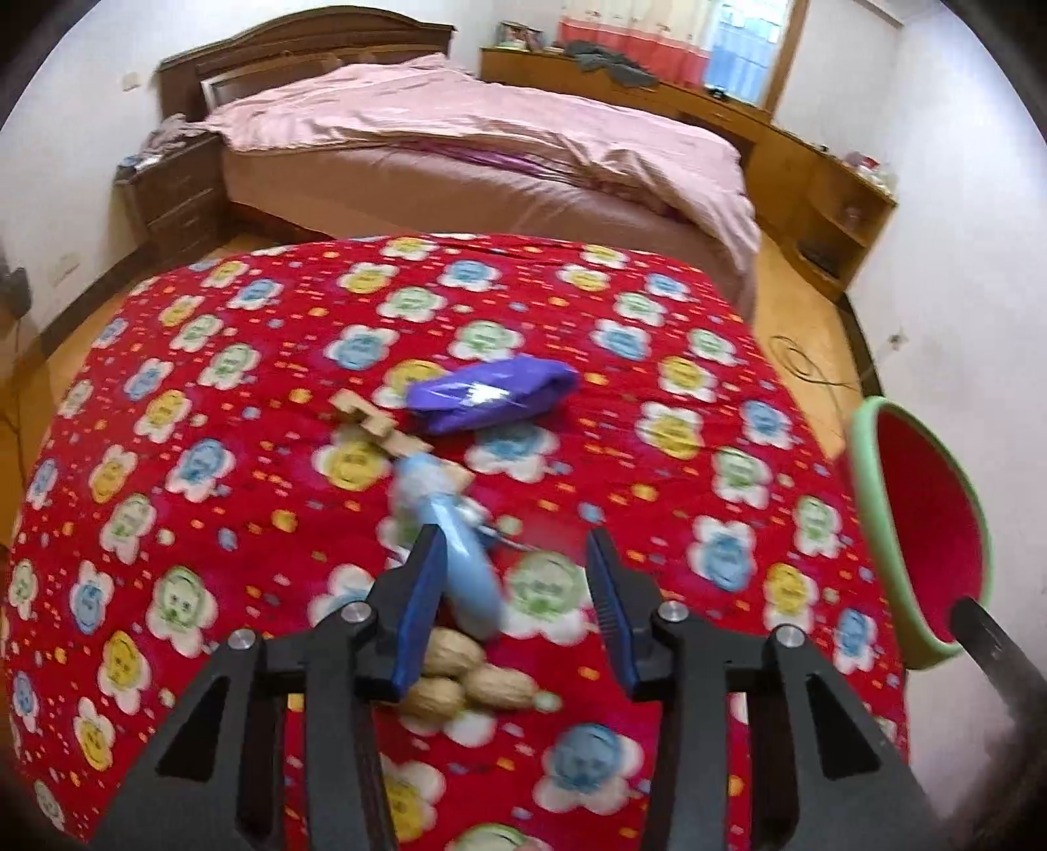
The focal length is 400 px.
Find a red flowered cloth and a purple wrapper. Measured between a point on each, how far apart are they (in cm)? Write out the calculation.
Red flowered cloth: at (197, 367), depth ≈ 19.0 cm
Purple wrapper: at (491, 393), depth ≈ 18.1 cm
Gap in the image plane ≈ 19.1 cm
Depth gap = 19.0 - 18.1 = 0.9 cm
Straight-line distance = √(gap in the image plane² + depth gap²) = √(19.1² + 0.9²) = 19.1 cm
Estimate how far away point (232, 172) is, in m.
1.006
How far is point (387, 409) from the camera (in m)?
0.190
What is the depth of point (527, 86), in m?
2.313
